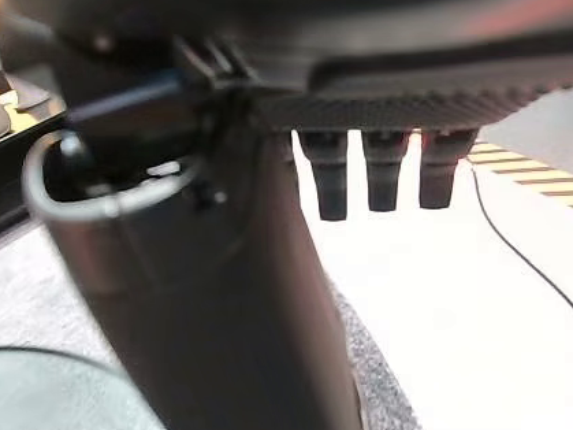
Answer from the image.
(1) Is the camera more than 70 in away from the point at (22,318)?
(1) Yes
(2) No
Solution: (2) No
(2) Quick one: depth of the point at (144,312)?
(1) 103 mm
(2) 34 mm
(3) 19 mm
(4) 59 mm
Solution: (4) 59 mm
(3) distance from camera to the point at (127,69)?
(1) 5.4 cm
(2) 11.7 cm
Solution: (1) 5.4 cm
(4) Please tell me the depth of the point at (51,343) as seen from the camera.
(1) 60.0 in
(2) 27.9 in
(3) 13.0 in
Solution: (2) 27.9 in
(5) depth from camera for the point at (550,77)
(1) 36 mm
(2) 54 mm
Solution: (2) 54 mm
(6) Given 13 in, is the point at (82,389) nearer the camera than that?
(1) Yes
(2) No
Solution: (2) No
